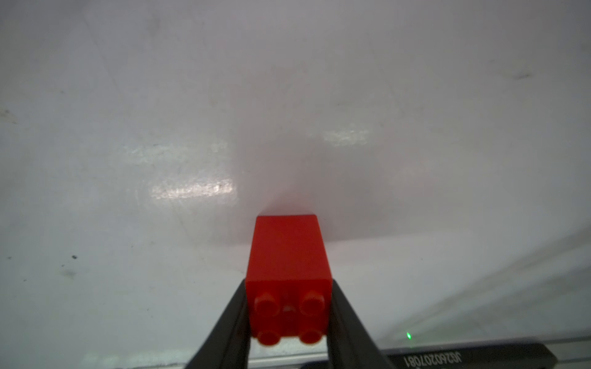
Give a pixel on a small red brick, and its distance along the optical axis in millimeters.
Answer:
(288,252), 82 mm
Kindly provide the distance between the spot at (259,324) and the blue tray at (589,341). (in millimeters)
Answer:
Blue tray not visible.
From the spot at (94,302), how far is the spot at (337,123)? (in millimeters)
Answer:
Around 175 mm.
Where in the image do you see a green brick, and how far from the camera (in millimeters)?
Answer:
No green brick in this image.
